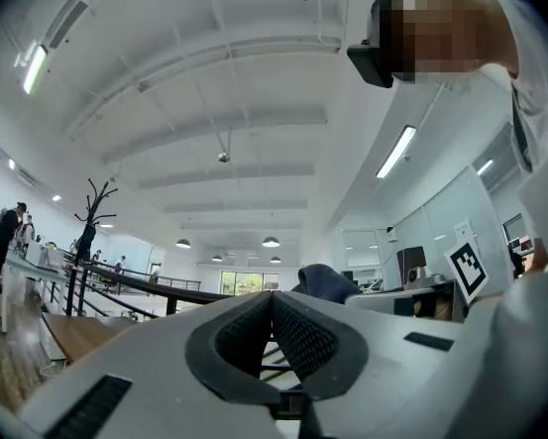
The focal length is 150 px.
deeper of the point at (x=387, y=195) and the point at (x=237, y=184) ... the point at (x=237, y=184)
the point at (x=363, y=181) → the point at (x=319, y=119) length ... 1.72 m
depth offset the point at (x=319, y=119) relative to the point at (x=363, y=181) ... 0.58 m
the point at (x=372, y=256) to the point at (x=159, y=168) dist ... 7.01 m
the point at (x=372, y=256) distance from viewpoint ... 3.99 m
sensor-to-point at (x=159, y=168) distance ... 3.80 m
the point at (x=404, y=167) camera distance ... 2.82 m
